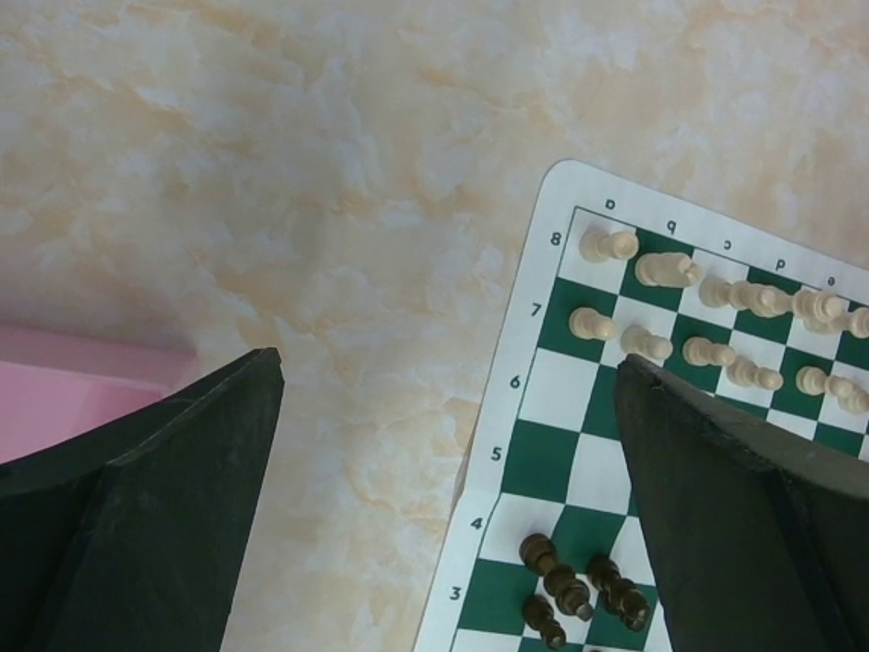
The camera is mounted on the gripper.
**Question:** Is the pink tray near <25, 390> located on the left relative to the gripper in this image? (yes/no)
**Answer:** Yes.

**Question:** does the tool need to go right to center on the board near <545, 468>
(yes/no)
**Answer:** Yes.

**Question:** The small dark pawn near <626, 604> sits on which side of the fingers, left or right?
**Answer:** right

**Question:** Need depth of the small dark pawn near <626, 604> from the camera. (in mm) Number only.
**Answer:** 282

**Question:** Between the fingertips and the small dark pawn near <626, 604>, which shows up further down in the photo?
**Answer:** The small dark pawn near <626, 604>.

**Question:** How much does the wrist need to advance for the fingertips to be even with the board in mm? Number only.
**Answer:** 47

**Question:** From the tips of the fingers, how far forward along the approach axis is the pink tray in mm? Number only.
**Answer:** 43

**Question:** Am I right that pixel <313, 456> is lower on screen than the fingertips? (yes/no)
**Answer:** Yes.

